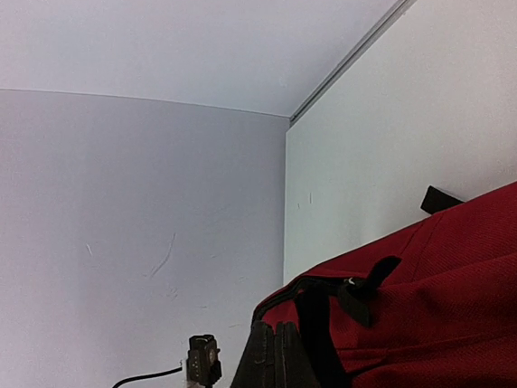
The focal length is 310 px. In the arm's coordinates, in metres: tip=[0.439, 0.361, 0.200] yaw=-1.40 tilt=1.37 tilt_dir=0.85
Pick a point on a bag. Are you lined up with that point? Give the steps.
Bag: pixel (461, 301)
Going straight down, the gripper lands at: (432, 314)
Offset right in the picture ≈ 0.013 m
Offset up in the picture ≈ 0.004 m
Picture right, in the arm's axes = (cos(yaw), sin(yaw)) = (cos(-1.40), sin(-1.40)) = (0.170, -0.985)
Picture up, in the arm's axes = (-sin(yaw), cos(yaw)) = (0.985, 0.170)
Move = offset right × picture right + offset up × picture up = 0.013 × (0.170, -0.985) + 0.004 × (0.985, 0.170) = (0.006, -0.012) m
Target = tip + move = (0.439, 0.361) + (0.006, -0.012) = (0.445, 0.349) m
Length of the move = √(0.006² + (-0.012)²) = 0.013 m
Lined up (within 0.02 m)? 0.013 < 0.02, so yes
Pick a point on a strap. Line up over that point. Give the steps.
Strap: pixel (437, 201)
Going straight down, the gripper lands at: (432, 314)
Offset right in the picture ≈ -0.099 m
Offset up in the picture ≈ 0.093 m
Picture right, in the arm's axes = (cos(yaw), sin(yaw)) = (cos(-1.40), sin(-1.40)) = (0.170, -0.985)
Picture up, in the arm's axes = (-sin(yaw), cos(yaw)) = (0.985, 0.170)
Move = offset right × picture right + offset up × picture up = -0.099 × (0.170, -0.985) + 0.093 × (0.985, 0.170) = (0.075, 0.113) m
Target = tip + move = (0.439, 0.361) + (0.075, 0.113) = (0.514, 0.474) m
Length of the move = √(0.075² + 0.113²) = 0.136 m
Lined up before moving (within 0.02 m)? 0.136 ≥ 0.02, so no
